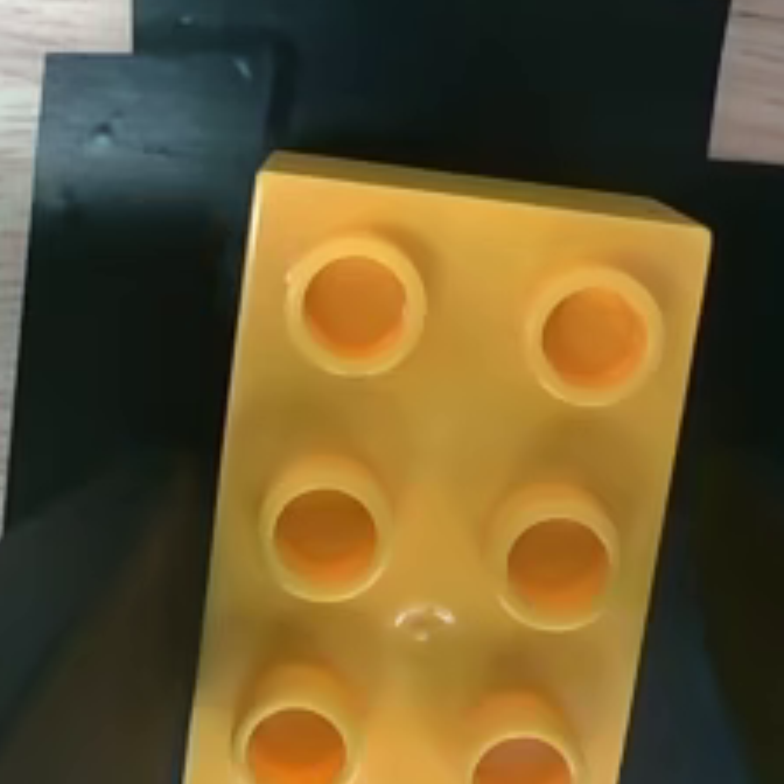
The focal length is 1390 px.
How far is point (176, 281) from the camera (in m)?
0.120
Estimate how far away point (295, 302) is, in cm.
9.7
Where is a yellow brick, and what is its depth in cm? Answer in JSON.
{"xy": [456, 414], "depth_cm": 10.1}
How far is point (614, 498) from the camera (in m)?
0.102
